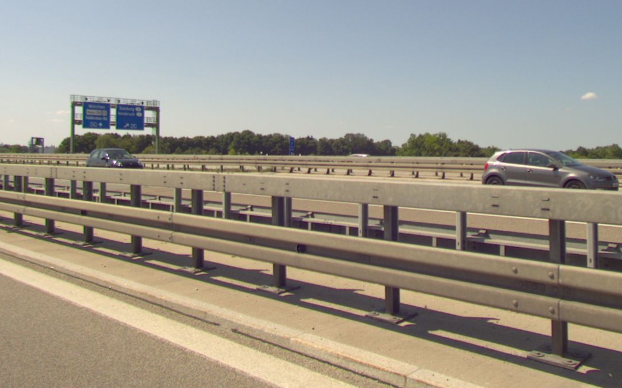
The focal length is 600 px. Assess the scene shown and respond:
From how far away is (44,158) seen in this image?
59945mm

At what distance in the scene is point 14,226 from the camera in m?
10.3

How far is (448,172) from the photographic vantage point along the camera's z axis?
64.6 ft

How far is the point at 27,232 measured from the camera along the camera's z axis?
33.1 feet

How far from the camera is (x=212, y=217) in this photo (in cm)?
960

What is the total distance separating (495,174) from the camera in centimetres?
1858

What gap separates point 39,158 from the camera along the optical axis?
60665 mm

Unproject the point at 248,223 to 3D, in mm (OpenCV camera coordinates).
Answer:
(-926, 414, 8948)

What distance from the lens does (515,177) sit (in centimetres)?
1844

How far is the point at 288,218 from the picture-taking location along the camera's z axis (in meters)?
8.11
